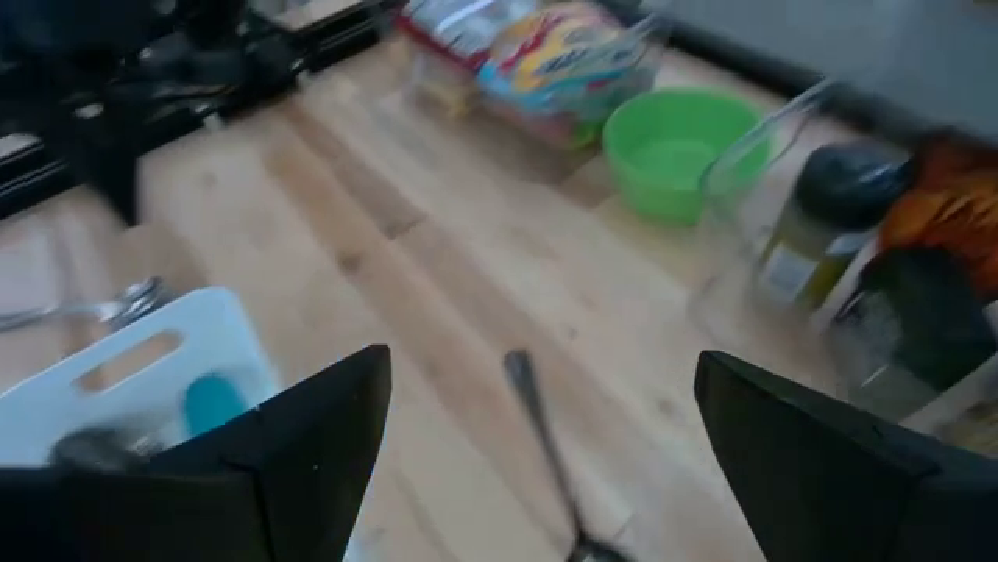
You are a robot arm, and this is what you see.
Q1. x, y, z in cm of the dark round lid relative to the camera (x right, y up, z backward)?
A1. (17.2, 5.0, -24.6)

